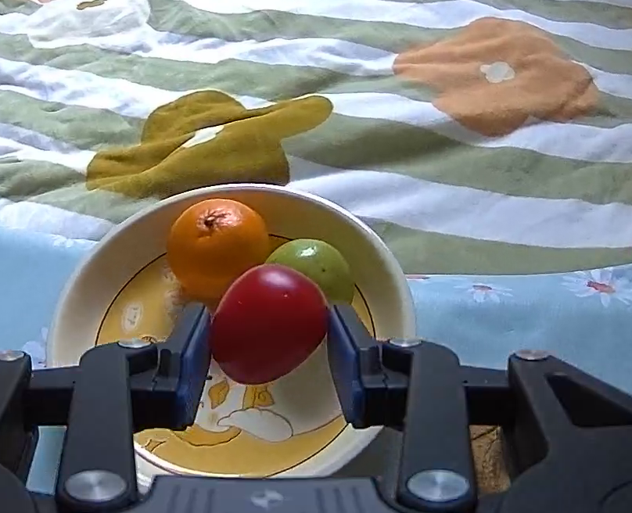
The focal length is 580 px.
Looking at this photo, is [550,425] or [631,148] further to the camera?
[631,148]

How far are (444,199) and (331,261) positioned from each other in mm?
360

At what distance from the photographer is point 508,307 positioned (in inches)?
13.48

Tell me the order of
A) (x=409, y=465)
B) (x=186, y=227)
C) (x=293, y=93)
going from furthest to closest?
(x=293, y=93)
(x=186, y=227)
(x=409, y=465)

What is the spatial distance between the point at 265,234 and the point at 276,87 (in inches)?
19.19

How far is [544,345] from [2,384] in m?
0.31

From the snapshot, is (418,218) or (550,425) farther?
(418,218)

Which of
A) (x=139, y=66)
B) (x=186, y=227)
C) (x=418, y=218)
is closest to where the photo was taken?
(x=186, y=227)

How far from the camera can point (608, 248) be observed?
0.56 meters

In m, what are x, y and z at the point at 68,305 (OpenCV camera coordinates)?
(-0.142, 0.031, 0.316)

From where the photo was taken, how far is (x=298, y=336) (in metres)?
0.14

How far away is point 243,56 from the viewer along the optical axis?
817 mm

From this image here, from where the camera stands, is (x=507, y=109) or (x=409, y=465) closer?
(x=409, y=465)

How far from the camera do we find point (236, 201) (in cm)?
34.0

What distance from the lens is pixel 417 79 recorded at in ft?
2.48

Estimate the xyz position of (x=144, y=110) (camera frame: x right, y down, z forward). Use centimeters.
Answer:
(-23.7, -20.0, 76.3)

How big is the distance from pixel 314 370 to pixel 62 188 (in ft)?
1.61

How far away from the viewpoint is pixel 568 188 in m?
0.63

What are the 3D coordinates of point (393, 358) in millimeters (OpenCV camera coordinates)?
(15, 19, 107)

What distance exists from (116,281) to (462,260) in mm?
360

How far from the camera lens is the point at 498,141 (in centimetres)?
67.8

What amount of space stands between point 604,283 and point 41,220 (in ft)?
1.91

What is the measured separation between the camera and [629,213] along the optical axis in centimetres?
58.7
